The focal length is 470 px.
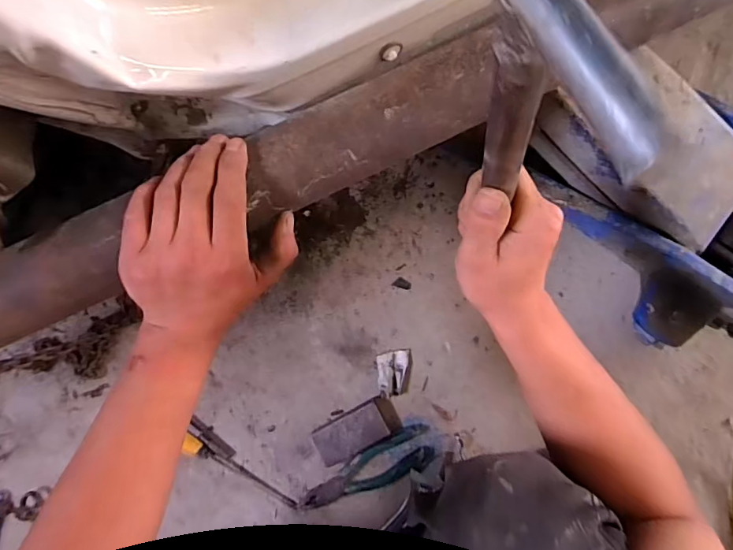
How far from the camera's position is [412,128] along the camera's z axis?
1.096 feet

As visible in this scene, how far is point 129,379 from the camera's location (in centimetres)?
32.7

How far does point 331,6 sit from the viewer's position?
0.295 meters

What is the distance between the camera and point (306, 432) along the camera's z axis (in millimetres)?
699

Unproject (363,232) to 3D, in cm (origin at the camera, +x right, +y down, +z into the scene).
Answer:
(-0.4, -6.5, 72.7)

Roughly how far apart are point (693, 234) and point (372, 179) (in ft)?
1.406

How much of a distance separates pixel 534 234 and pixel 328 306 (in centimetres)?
46.6

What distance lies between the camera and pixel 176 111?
1.266 feet

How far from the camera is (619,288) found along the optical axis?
0.681m

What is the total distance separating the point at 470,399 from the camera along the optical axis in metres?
0.693

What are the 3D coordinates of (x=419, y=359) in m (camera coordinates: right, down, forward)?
(0.080, 0.127, 0.702)

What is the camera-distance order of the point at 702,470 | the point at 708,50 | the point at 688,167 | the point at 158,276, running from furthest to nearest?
1. the point at 708,50
2. the point at 702,470
3. the point at 688,167
4. the point at 158,276

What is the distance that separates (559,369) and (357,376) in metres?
0.401

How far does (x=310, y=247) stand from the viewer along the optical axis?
0.745 meters

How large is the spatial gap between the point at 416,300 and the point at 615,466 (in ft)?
1.266

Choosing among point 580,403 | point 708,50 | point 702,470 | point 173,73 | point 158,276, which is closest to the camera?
point 173,73

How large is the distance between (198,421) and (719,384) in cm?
74.8

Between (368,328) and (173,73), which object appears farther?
(368,328)

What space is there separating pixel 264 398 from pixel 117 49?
559mm

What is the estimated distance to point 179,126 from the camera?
15.49 inches

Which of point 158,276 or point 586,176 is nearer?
point 158,276

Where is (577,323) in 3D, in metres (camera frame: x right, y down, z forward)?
(0.305, 0.070, 0.679)

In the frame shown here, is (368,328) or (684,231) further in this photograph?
(368,328)
